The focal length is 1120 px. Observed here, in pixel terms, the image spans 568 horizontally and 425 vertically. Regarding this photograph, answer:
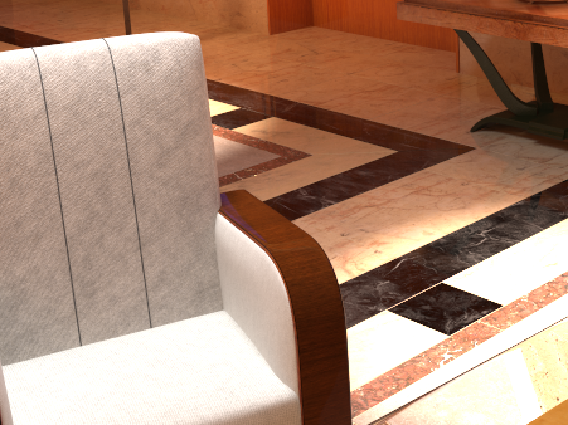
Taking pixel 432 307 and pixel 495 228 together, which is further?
pixel 495 228

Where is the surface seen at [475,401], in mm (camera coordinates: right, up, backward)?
(312, -307, -1844)

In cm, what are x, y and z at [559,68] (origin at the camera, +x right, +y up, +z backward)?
(130, 67, -515)

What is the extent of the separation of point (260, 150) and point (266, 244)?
248 cm

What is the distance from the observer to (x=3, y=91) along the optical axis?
7.45 ft

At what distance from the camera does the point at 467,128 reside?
4.77 metres

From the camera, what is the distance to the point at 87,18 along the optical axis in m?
7.59

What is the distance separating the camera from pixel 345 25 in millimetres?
6701

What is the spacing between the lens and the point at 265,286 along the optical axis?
2.22 m

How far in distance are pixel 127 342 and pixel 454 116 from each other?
9.45ft

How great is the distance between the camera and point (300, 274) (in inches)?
85.3

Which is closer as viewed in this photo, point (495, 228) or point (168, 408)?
point (168, 408)

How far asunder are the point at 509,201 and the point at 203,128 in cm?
181

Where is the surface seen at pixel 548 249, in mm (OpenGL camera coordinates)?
(845, -123, -3549)

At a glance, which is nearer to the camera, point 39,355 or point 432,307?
point 39,355

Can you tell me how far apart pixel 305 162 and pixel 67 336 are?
2.22 m

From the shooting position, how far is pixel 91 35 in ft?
23.1

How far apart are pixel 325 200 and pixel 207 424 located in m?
2.03

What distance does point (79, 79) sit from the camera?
232 cm

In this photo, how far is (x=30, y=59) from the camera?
2301 millimetres

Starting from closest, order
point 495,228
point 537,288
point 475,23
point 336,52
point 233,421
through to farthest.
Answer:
1. point 233,421
2. point 537,288
3. point 495,228
4. point 475,23
5. point 336,52

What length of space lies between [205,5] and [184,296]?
16.3 ft

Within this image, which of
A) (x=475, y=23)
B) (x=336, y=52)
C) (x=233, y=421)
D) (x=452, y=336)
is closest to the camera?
(x=233, y=421)
